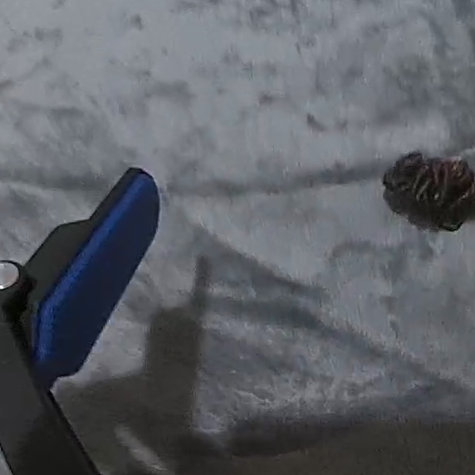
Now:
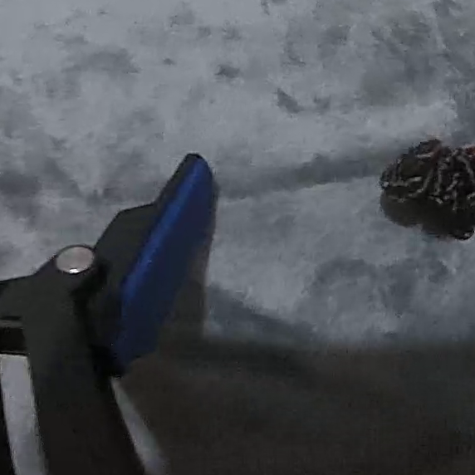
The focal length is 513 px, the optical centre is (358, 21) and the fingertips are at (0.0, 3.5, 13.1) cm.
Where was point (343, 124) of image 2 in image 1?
[357, 140]
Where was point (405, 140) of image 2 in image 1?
[403, 152]
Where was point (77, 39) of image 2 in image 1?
[144, 72]
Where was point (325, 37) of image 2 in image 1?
[345, 73]
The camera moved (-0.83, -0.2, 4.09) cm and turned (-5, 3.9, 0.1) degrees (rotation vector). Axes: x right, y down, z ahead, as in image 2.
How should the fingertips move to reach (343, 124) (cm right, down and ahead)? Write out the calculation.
Match in image 1: (357, 140)
Lens distortion: small
Corrected for the turn = (357, 140) rotated by (5, -3.9, -0.1) degrees = (322, 94)
Parallax in y = 94 - 124 = -30 px
Pixels from centre = 94 - 21 = 73 px
Depth = (focal length · move down - pixels from centre · move ahead) / parallax = (513 · (-0.2) - 73 · 4.09) / (-30) = (-102.6 - 298.57) / (-30) = -401.17 / (-30) = 13.4 cm
Right of the camera = (x - centre x) · depth / focal length = (343 - 358) · 13.4 / 513 = -0.4 cm
Down from the camera = (y - centre y) · depth / focal length = (124 - 21) · 13.4 / 513 = 2.7 cm
From the fingertips = (right, down, depth) - fingertips = (-0.4, 2.7, 13.4) - (0.0, 3.5, 13.1) = (-0.4, -0.8, 0.3) cm
Would closing now pinch that exact spot? maybe
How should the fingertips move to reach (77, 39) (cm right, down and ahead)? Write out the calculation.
Match in image 1: (144, 72)
Lens distortion: too large to triangulate
Depth by eye ≈ 15.1 cm
Right of the camera ≈ -9.2 cm
Down from the camera ≈ 0.6 cm
From the fingertips = (right, down, depth) - fingertips = (-9.2, 0.6, 15.1) - (0.0, 3.5, 13.1) = (-9.2, -2.9, 2.0) cm
Would closing now pinch that exact spot? no
